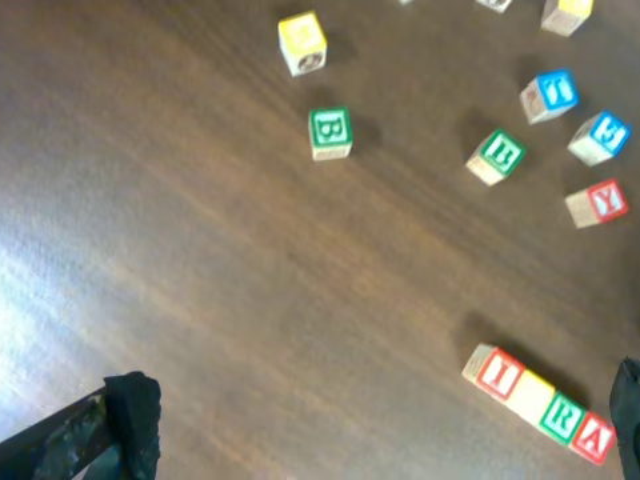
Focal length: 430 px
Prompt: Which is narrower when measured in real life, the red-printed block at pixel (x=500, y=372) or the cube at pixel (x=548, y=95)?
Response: red-printed block

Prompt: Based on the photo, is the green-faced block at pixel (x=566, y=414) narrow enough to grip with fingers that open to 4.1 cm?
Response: yes

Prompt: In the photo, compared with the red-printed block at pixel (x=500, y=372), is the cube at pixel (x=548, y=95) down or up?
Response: up

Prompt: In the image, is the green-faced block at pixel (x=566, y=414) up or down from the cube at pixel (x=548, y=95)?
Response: down

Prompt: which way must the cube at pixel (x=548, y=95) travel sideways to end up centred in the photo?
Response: left

